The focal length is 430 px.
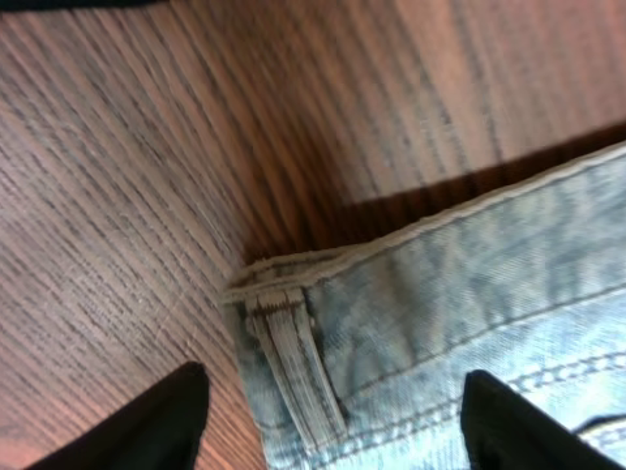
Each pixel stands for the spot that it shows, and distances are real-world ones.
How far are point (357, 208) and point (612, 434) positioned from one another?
0.127 m

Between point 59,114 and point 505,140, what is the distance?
109mm

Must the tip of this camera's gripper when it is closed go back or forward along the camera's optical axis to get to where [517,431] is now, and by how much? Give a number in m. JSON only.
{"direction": "back", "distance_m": 0.028}

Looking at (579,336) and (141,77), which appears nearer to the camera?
(141,77)

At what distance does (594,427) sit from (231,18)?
17.1cm

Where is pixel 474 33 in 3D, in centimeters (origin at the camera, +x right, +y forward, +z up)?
(3.9, 9.9, 4.8)

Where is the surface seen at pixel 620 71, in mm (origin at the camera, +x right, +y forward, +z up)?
(80, 105, 43)

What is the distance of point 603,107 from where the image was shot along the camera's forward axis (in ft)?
0.354

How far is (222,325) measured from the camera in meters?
0.124

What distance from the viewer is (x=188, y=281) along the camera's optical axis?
0.117 m

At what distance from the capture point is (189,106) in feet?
0.329

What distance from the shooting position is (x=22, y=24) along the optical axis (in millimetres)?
91

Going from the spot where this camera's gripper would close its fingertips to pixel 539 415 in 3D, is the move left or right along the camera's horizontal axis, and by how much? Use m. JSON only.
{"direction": "right", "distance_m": 0.033}

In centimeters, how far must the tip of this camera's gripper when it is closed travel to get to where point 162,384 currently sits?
3.6

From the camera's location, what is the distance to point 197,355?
0.126 m

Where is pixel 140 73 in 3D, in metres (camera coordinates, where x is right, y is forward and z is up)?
(-0.038, 0.097, 0.036)

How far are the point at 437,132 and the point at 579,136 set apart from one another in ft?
0.133

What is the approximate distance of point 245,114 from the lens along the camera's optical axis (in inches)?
4.00

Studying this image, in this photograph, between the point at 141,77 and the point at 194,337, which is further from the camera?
the point at 194,337

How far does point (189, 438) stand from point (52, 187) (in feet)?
0.219

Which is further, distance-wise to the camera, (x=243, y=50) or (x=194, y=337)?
(x=194, y=337)

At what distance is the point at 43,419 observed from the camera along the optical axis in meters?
0.130

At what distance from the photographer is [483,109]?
0.347 feet

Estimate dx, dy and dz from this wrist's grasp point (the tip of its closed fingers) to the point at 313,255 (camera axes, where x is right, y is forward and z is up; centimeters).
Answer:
(-0.5, 1.7, 2.9)

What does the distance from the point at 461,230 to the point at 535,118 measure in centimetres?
3.5
